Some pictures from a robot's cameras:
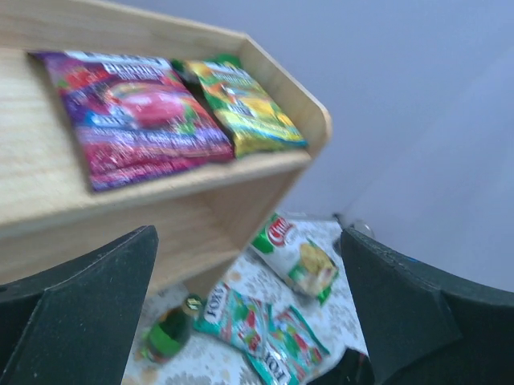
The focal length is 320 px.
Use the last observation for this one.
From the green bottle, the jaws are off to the right as seen in the photo.
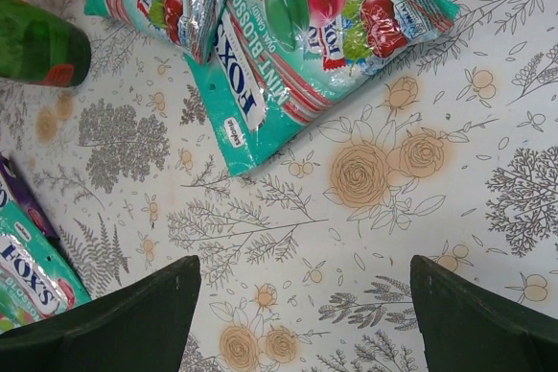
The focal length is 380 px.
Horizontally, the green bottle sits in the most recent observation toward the left.
